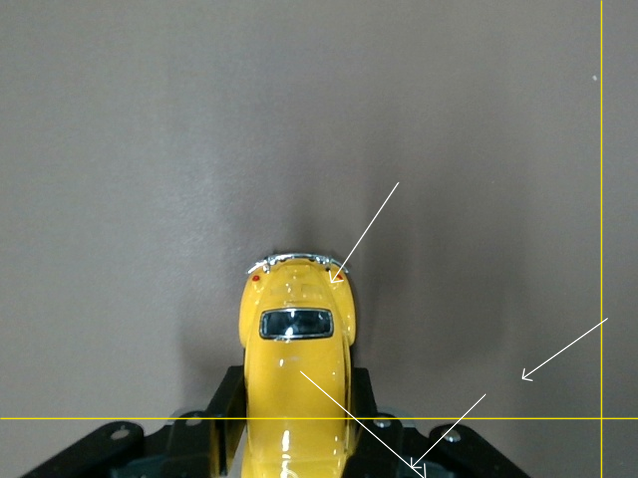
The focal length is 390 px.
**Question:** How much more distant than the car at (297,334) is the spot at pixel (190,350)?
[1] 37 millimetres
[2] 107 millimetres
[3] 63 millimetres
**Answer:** 1

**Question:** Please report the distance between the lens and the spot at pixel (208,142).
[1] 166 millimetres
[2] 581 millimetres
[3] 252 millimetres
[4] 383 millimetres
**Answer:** 1

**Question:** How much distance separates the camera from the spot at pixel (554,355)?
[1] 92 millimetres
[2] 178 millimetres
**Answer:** 2

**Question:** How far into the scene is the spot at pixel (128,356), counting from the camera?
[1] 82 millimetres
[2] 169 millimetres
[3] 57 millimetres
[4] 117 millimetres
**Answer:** 2

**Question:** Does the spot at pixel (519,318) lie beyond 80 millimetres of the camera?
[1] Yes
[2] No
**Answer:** 1

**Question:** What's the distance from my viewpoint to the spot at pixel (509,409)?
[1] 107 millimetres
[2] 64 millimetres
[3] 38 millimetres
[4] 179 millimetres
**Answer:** 4

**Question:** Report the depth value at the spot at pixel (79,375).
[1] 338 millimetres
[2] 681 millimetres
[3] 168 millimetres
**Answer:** 3

